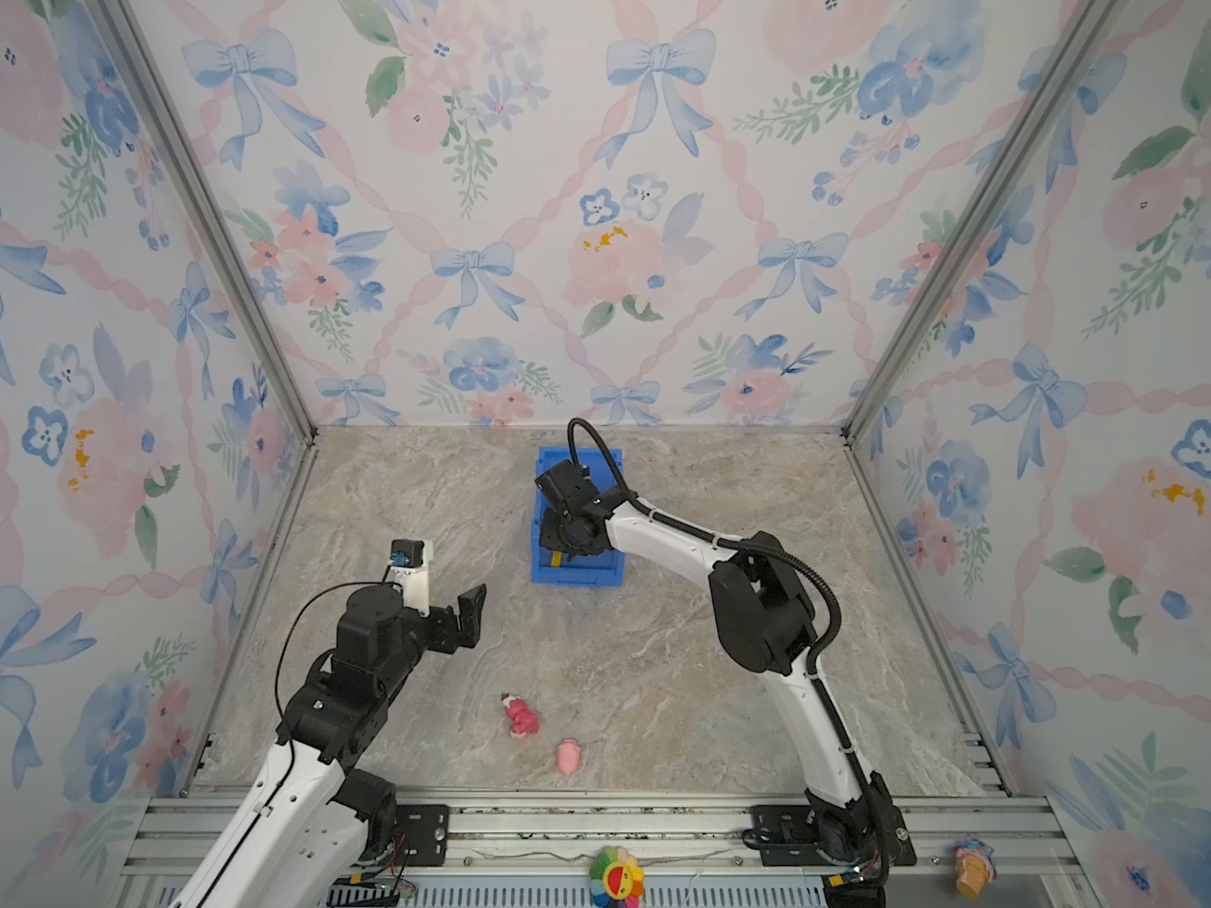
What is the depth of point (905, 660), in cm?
91.3
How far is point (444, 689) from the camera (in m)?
0.88
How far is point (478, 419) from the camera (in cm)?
124.3
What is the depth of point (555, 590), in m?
0.98
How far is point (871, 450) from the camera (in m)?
1.20
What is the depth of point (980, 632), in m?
0.90
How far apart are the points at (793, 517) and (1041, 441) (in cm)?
38.5
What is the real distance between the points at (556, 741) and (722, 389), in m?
0.76
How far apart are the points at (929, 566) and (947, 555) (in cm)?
5.1
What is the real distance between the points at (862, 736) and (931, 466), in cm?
49.7
